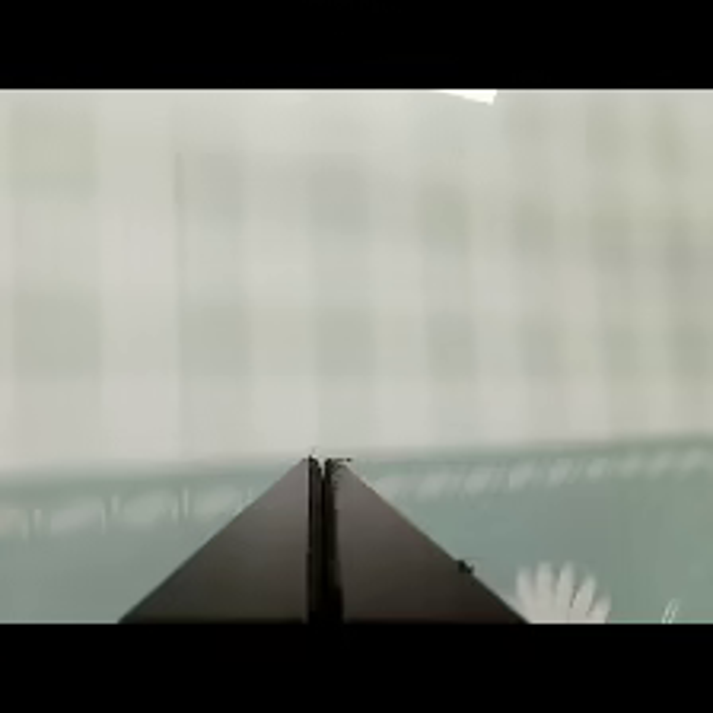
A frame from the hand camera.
nearer of the spot at pixel [125, 268] and the spot at pixel [514, 424] ... the spot at pixel [125, 268]
distance camera to the spot at pixel [310, 272] ... 430 mm
range the spot at pixel [424, 494] to the spot at pixel [310, 272] ... 147 mm
closest to lens, the spot at pixel [424, 494] or the spot at pixel [189, 437] ... the spot at pixel [189, 437]
the spot at pixel [189, 437] distance from the spot at pixel [272, 256] ... 109 mm
distance camera to the spot at pixel [310, 307] ... 427 mm
depth of the spot at pixel [272, 256] ... 418 mm
